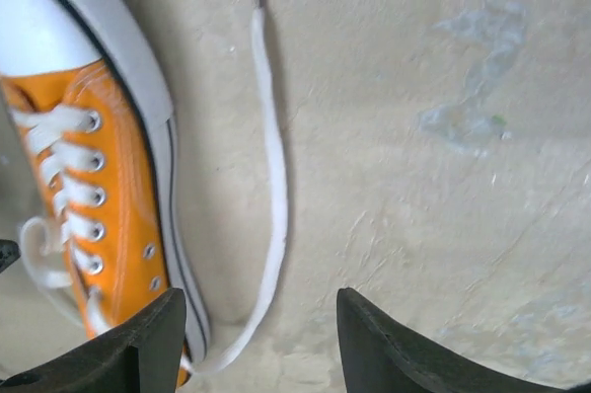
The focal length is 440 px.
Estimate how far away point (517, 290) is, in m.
0.214
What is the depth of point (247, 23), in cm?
19.1
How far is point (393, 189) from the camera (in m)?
0.208
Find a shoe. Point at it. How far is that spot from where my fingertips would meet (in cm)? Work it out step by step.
Where the fingertips would meet: at (259, 295), depth ≈ 15.0 cm
Shoe: at (72, 60), depth ≈ 17.7 cm
Forward = object depth - fingertip depth = 17.7 - 15.0 = 2.7 cm
Right of the fingertips ≈ -7.6 cm
Down from the fingertips ≈ -9.2 cm
Straight-line distance = √(forward² + right² + down²) = √(2.7² + (-7.6)² + (-9.2)²) = 12.2 cm
